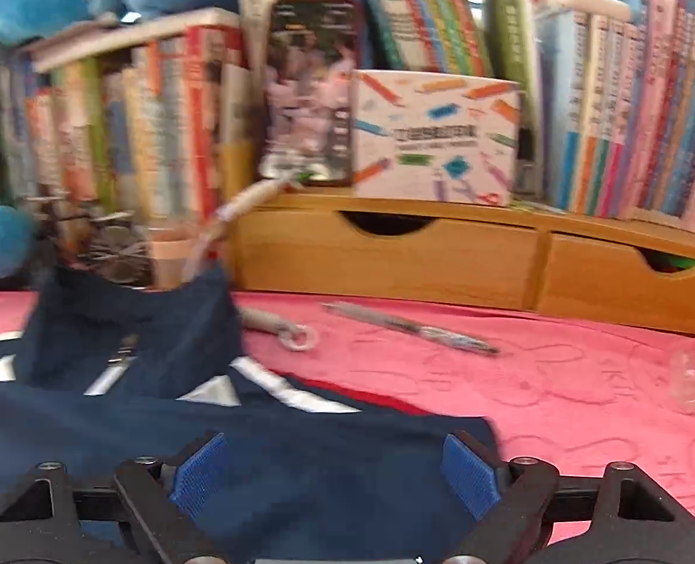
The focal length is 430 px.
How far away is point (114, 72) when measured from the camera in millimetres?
348

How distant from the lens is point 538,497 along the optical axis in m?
0.073

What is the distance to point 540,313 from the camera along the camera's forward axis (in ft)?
1.107

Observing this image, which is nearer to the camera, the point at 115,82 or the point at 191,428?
the point at 191,428

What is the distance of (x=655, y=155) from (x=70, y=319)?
498mm

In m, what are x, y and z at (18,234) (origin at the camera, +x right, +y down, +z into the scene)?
(-0.325, -0.058, 0.352)

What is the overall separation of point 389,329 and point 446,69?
22.4 cm

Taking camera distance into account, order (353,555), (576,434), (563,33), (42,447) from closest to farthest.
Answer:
1. (353,555)
2. (42,447)
3. (576,434)
4. (563,33)

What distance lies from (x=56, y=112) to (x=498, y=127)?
0.400 meters

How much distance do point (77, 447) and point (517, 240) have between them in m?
0.318

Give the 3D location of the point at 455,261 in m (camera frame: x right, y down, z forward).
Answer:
(0.082, -0.016, 0.334)

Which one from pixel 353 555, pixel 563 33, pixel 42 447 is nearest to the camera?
pixel 353 555

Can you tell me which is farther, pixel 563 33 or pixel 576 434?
pixel 563 33

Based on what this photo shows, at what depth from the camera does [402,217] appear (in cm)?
33.6

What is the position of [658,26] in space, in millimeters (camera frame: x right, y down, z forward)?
(254, -222, 252)

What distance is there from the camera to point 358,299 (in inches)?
14.05

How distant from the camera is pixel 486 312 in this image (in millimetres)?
340

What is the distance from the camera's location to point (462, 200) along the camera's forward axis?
316 mm

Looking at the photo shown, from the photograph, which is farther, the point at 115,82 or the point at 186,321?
the point at 115,82

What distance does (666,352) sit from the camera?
0.965ft

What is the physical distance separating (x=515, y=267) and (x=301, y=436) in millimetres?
217

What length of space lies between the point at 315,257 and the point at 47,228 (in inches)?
11.27

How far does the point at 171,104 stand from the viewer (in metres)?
0.346
